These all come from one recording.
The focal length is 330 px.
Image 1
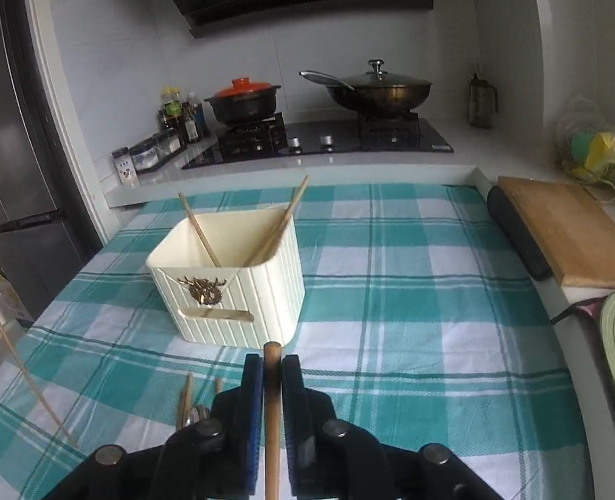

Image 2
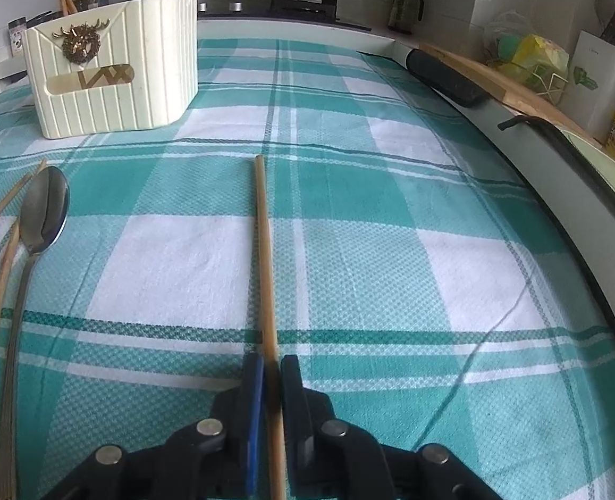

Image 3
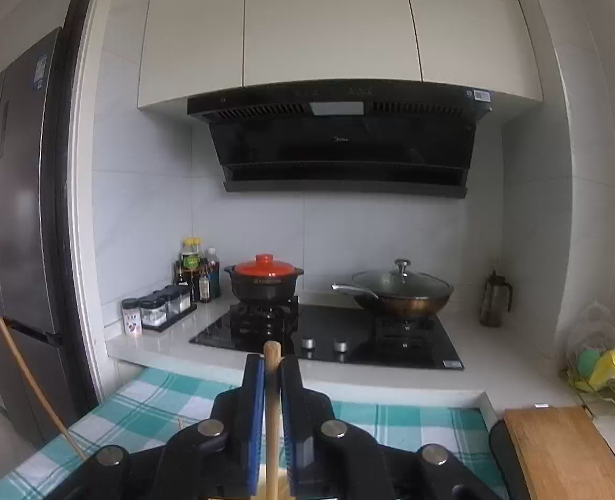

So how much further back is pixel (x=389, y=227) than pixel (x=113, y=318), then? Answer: 34.7 cm
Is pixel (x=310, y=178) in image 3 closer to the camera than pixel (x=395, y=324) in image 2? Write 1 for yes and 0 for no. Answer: 0
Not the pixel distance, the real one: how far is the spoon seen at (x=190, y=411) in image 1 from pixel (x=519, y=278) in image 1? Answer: 48.3 cm
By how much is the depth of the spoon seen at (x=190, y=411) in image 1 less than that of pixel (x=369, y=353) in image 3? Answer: 54.1 cm
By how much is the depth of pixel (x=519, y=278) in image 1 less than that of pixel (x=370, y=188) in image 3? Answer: 69.5 cm
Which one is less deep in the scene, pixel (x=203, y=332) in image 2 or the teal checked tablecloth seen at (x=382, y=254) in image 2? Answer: pixel (x=203, y=332) in image 2
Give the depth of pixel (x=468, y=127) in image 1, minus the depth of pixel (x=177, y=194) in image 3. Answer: -22.7 cm
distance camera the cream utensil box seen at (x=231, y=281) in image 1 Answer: 32.5 cm
